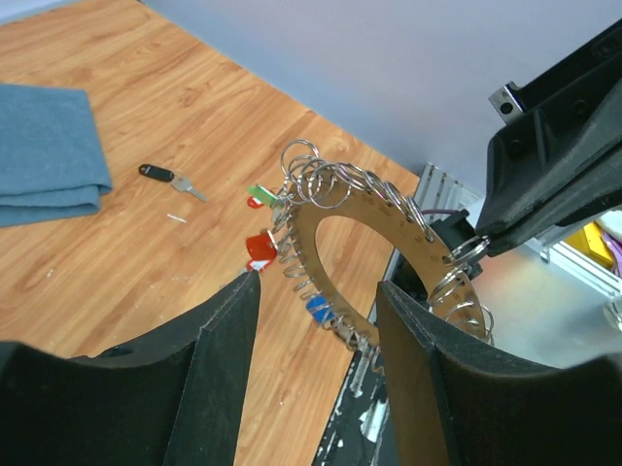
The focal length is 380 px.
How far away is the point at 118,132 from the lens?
1.798ft

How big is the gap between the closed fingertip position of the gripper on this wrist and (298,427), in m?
0.333

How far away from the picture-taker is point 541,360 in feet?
2.014

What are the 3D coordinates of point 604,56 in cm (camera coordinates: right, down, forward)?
(12.1, -7.6, 15.8)

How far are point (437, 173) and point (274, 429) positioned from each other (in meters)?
0.598

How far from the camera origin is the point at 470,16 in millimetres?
596

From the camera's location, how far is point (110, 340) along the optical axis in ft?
1.304

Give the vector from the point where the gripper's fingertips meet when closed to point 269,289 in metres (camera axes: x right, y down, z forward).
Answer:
(-0.062, 0.052, 0.352)

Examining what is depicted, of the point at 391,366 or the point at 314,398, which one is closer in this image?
the point at 391,366

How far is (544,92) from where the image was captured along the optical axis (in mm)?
182

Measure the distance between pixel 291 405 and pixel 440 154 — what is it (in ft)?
1.891

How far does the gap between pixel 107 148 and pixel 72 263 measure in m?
0.186

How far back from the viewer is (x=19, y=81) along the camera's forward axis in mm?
534

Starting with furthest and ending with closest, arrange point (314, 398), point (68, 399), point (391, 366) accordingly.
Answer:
point (314, 398)
point (391, 366)
point (68, 399)

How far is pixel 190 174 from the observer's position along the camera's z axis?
0.556m

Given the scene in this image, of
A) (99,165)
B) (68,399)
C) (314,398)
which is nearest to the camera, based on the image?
(68,399)

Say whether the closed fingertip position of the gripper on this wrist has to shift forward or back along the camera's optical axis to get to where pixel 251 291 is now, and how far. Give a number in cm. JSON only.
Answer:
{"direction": "back", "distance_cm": 1.8}

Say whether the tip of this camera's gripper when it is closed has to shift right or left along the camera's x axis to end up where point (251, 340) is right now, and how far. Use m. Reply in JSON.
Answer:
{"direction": "left", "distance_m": 0.023}

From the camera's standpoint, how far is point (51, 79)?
55.7cm

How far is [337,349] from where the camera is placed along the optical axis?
1.609ft

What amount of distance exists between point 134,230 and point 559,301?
29.27 inches

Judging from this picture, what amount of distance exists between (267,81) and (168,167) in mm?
370

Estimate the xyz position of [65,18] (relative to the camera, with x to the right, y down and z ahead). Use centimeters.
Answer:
(-42.7, -37.0, 63.7)

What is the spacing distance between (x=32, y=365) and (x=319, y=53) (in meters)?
0.786

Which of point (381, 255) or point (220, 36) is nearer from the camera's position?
point (381, 255)

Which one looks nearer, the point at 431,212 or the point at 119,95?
the point at 119,95

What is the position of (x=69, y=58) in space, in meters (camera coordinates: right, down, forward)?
(-0.391, -0.281, 0.591)
